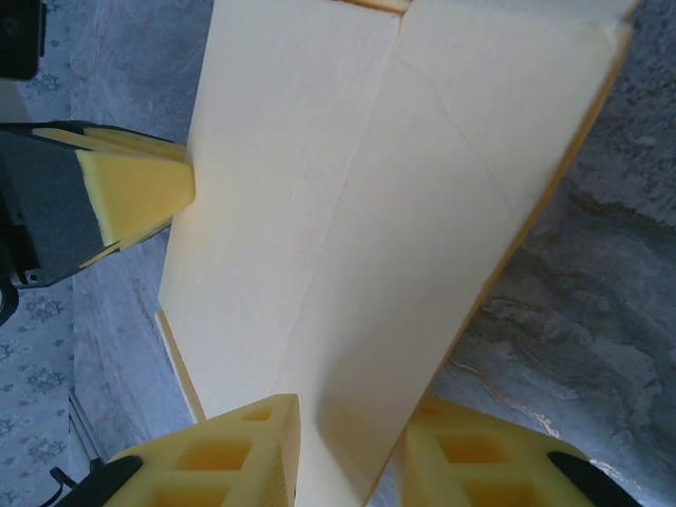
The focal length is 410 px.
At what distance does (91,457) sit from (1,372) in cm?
21.6

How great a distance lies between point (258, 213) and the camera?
0.395 feet

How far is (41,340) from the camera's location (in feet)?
2.111

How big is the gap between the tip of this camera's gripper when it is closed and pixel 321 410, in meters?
0.005

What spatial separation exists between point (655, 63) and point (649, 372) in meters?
0.064

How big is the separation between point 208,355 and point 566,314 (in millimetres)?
116

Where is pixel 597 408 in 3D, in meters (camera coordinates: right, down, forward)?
(0.059, 0.035, 0.094)

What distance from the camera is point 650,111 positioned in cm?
8.5

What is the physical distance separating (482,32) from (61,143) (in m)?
0.151

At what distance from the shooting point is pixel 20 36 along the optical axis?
0.566 feet

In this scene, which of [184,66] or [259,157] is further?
[184,66]

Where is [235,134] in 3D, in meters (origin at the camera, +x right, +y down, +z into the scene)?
(-0.034, -0.039, 0.135)

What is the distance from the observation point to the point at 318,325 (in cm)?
9.5

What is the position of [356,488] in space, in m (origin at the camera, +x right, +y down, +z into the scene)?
(0.004, 0.050, 0.087)

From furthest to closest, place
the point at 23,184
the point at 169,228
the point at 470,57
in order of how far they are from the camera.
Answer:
1. the point at 169,228
2. the point at 23,184
3. the point at 470,57

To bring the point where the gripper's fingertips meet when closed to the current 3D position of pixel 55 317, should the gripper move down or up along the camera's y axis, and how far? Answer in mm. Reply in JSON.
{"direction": "down", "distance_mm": 66}

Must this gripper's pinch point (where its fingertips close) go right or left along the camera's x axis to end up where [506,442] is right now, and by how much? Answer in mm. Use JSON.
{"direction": "right", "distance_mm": 26}

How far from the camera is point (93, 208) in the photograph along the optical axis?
0.151 meters

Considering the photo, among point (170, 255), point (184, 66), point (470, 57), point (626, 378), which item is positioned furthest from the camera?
point (184, 66)

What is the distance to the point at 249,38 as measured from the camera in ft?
0.417

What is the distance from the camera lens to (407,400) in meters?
0.074

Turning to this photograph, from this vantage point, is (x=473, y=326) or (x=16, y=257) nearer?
(x=473, y=326)

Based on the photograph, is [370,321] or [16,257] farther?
[16,257]

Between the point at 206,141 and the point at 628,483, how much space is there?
0.530 feet

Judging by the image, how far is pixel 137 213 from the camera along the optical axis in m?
0.156

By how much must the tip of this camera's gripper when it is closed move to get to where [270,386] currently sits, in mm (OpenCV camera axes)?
(-20, 1, 21)

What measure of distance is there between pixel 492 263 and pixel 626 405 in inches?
2.32
